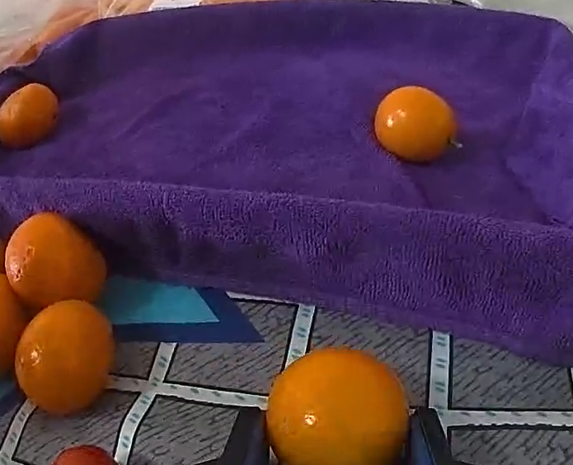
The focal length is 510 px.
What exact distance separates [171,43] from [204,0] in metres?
0.06

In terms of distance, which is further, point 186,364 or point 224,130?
point 224,130

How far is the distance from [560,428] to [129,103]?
27.6 centimetres

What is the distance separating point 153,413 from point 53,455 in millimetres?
36

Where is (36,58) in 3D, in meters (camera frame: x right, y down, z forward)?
(-0.168, -0.120, 0.297)

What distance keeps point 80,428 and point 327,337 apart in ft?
0.27

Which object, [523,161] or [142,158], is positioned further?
[142,158]

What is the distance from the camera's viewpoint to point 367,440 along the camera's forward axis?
0.10 m

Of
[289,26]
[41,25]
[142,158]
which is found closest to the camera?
[142,158]

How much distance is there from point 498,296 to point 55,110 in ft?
0.86

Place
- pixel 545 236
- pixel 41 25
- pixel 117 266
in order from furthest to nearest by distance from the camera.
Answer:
pixel 41 25 → pixel 117 266 → pixel 545 236

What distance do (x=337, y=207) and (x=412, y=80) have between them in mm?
156

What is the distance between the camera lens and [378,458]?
0.10m

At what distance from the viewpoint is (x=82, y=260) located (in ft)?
0.52

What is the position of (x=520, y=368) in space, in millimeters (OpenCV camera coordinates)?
(66, 38, 129)

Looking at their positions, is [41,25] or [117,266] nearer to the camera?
[117,266]

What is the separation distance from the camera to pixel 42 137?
0.895ft

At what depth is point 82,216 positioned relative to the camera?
0.17 meters

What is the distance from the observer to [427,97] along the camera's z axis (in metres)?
0.19

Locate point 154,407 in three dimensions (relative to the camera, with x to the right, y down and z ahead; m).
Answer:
(-0.039, 0.050, 0.139)

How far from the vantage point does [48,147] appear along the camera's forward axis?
10.55 inches

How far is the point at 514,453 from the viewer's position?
11.0 cm

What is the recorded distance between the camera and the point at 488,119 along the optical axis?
0.23 meters
